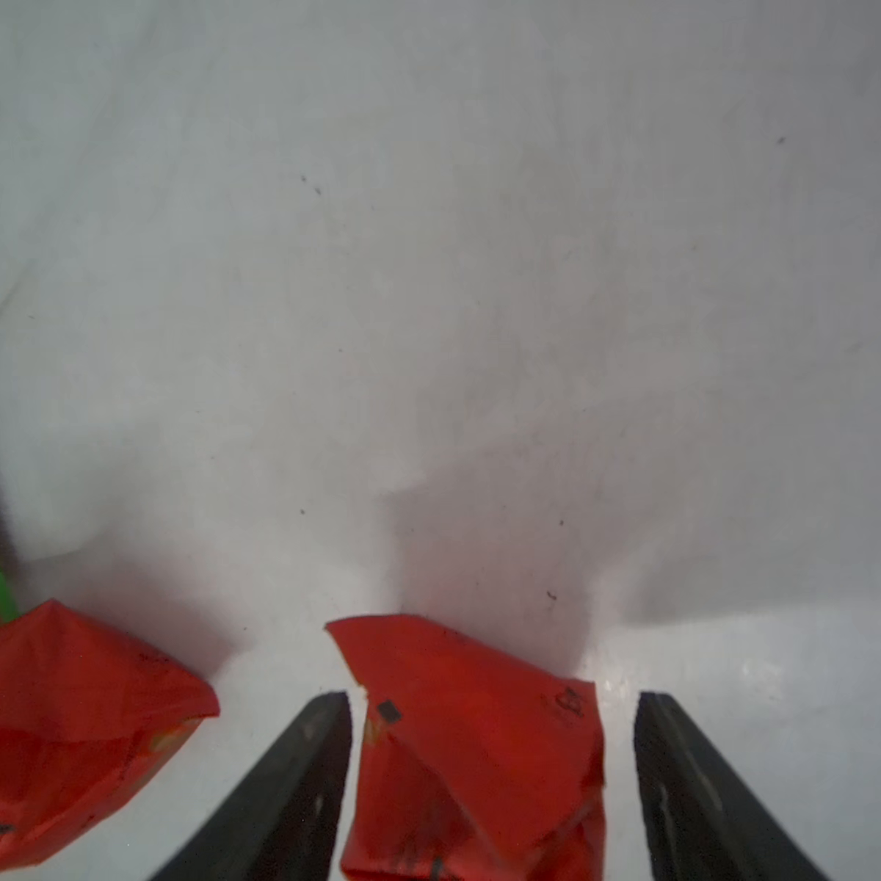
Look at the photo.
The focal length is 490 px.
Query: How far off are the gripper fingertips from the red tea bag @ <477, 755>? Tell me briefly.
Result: Looks like 19 mm.
